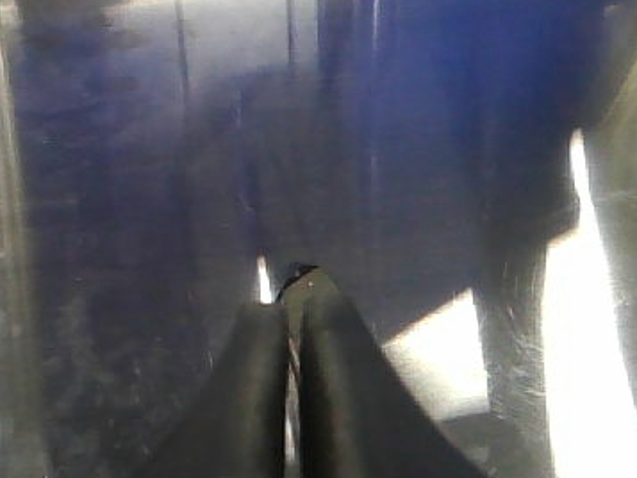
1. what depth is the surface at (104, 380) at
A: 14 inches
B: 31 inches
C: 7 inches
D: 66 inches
A
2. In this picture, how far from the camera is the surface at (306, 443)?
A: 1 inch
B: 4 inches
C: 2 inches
B
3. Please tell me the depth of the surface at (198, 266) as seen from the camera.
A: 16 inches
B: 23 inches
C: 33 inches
A
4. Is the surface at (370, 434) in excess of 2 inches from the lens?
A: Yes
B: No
A
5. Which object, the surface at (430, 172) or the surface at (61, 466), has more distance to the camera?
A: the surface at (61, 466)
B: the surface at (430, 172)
B
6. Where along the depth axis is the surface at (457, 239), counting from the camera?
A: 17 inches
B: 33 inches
A
